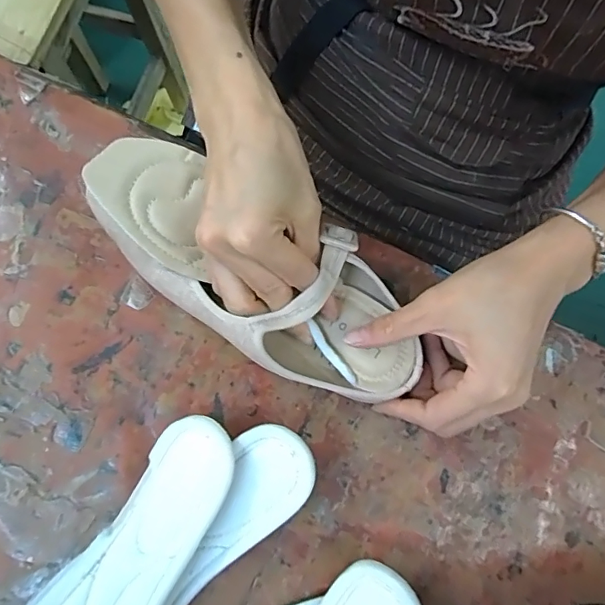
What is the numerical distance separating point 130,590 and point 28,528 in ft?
0.267

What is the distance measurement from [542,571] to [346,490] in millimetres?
129

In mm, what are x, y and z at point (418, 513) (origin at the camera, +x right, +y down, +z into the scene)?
(72, 132, 305)

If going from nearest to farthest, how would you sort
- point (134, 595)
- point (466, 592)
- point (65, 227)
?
point (134, 595) → point (466, 592) → point (65, 227)

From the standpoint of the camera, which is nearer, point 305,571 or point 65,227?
point 305,571

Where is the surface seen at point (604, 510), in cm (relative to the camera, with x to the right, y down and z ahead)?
(19.1, 13.2, 30.9)

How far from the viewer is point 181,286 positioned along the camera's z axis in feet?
1.001

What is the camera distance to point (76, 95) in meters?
0.369

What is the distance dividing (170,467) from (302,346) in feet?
0.355

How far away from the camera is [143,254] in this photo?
306 millimetres

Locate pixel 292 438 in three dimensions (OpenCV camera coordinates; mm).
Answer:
(-6, 78, 277)

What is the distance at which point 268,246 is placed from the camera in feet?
0.832

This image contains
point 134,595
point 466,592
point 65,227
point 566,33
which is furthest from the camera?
point 65,227

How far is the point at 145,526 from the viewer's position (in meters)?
0.278

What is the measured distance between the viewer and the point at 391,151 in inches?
15.15

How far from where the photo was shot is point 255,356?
28.6 cm

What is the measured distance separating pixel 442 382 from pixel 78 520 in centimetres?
24.1

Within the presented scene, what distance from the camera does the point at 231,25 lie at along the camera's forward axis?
0.892ft

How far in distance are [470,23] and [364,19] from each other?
11.6 centimetres

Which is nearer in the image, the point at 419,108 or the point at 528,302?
the point at 528,302

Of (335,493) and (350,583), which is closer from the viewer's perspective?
(350,583)

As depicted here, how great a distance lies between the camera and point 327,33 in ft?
1.175

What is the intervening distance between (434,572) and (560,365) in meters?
0.158
